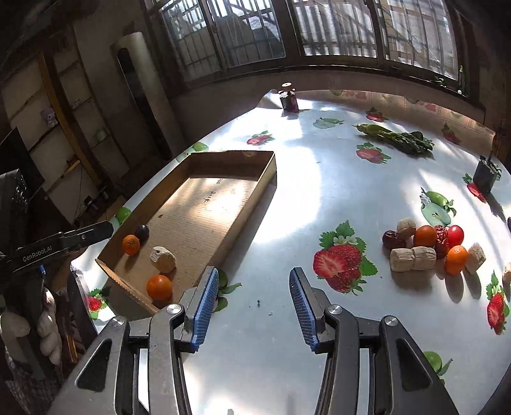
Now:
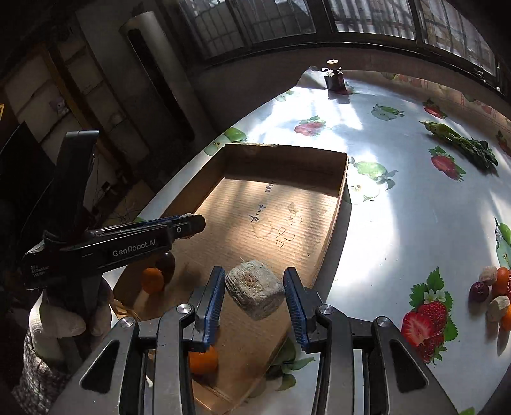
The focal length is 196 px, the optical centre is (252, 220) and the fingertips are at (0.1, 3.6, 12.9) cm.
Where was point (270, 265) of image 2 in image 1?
[211, 225]
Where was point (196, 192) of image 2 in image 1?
[167, 186]
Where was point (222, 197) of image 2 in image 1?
[187, 189]
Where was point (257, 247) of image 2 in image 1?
[206, 216]
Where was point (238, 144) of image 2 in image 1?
[200, 152]
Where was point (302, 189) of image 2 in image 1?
[243, 179]
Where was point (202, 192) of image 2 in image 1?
[172, 189]
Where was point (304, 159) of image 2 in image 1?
[245, 159]
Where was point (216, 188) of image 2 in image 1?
[183, 185]
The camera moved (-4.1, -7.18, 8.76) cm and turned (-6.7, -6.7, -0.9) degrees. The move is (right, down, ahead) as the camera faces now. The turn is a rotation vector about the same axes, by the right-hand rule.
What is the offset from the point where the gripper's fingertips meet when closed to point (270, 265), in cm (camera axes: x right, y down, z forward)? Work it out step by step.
Match in image 1: (211, 225)
Lens distortion: small
Corrected for the turn = (211, 225) rotated by (6.7, 6.7, 0.9) degrees = (234, 202)
Shift in y = 202 - 265 = -63 px
Pixels from centre = 202 - 220 = -18 px
Depth = (focal length * move down - pixels from centre * move ahead) / shift = (196 * (-7.18) - (-18) * 8.76) / (-63) = (-1407.28 - (-157.68)) / (-63) = -1249.6 / (-63) = 19.8 cm
Right of the camera = (x - centre x) * depth / focal length = (270 - 252) * 19.8 / 196 = 1.8 cm
Down from the camera = (y - centre y) * depth / focal length = (265 - 220) * 19.8 / 196 = 4.5 cm
From the fingertips = (right, down, depth) - fingertips = (1.8, 4.5, 19.8) - (0.1, 3.6, 12.9) = (1.7, 0.9, 6.9) cm
Would closing now pinch that exact spot? no
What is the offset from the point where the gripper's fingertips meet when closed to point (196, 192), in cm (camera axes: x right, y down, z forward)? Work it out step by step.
Match in image 1: (167, 186)
Lens distortion: too large to triangulate
Depth: about 28.9 cm
Right of the camera: about -8.6 cm
Down from the camera: about -4.4 cm
From the fingertips = (right, down, depth) - fingertips = (-8.6, -4.4, 28.9) - (0.1, 3.6, 12.9) = (-8.7, -8.0, 16.0) cm
Would closing now pinch that exact spot? no
